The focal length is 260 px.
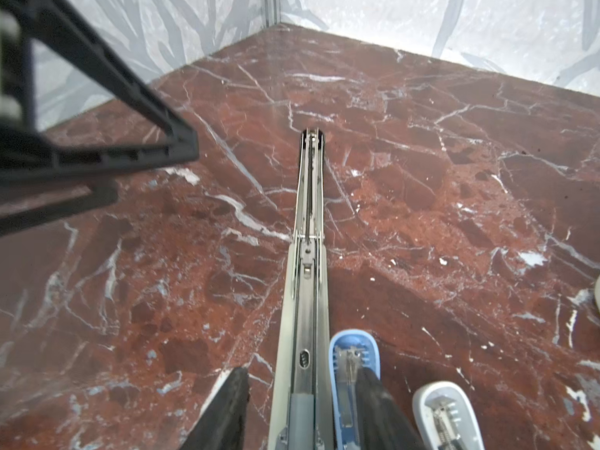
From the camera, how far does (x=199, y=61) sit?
0.477 metres

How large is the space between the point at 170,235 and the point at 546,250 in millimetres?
337

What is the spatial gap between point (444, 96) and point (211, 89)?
1.178 feet

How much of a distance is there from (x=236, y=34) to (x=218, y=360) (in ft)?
2.136

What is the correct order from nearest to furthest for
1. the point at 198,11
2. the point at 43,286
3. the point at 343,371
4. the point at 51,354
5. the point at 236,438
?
the point at 236,438, the point at 343,371, the point at 51,354, the point at 43,286, the point at 198,11

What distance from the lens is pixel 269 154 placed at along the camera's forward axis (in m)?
0.313

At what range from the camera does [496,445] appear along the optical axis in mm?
150

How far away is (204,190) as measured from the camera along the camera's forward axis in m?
0.275

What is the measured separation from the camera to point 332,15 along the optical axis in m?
0.583

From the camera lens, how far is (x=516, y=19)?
0.435m

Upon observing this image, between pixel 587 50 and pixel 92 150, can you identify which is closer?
pixel 92 150

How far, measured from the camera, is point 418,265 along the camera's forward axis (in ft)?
0.728

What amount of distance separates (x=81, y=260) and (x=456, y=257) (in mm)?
321

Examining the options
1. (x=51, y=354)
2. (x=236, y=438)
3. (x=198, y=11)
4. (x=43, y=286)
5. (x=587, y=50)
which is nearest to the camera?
(x=236, y=438)

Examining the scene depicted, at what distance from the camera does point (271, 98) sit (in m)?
0.396

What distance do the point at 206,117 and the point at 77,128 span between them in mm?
164

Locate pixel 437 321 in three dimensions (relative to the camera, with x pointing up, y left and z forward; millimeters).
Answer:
(-66, -101, 193)

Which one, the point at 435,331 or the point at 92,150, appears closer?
the point at 92,150

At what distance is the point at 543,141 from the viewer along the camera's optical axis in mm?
333

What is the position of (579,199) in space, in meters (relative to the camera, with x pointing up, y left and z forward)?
(0.024, -0.286, 0.271)

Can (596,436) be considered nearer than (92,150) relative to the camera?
No

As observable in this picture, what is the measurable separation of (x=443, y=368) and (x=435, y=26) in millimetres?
565

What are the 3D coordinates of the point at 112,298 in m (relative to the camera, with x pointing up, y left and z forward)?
(-0.053, 0.145, 0.202)
